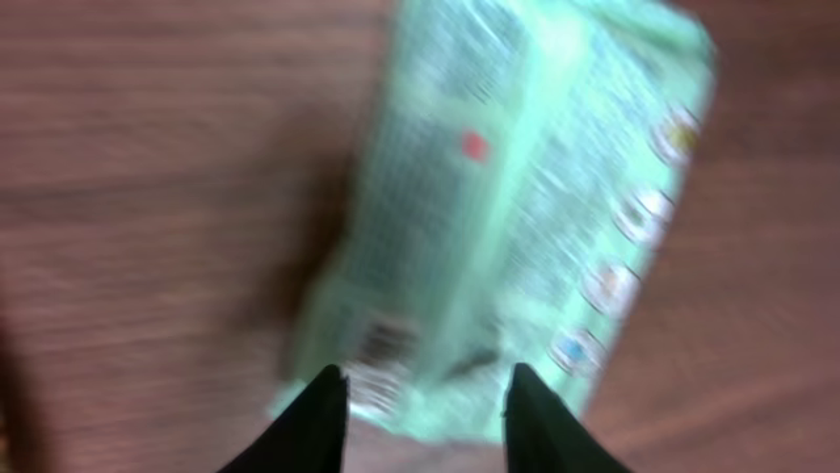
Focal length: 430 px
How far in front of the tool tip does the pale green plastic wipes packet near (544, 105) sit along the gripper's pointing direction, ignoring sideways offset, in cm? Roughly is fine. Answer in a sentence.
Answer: The axial distance from the jaws to the pale green plastic wipes packet near (544, 105) is 2 cm.
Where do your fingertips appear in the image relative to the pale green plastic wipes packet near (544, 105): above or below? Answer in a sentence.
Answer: The fingertips appear below the pale green plastic wipes packet near (544, 105) in the image.
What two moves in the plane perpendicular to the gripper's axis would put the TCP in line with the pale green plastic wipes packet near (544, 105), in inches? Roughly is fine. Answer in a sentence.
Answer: To center the pale green plastic wipes packet near (544, 105) on the tool axis, the gripper moves 1 in to the right and 2 in up.
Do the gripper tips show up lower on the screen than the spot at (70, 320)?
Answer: Yes.
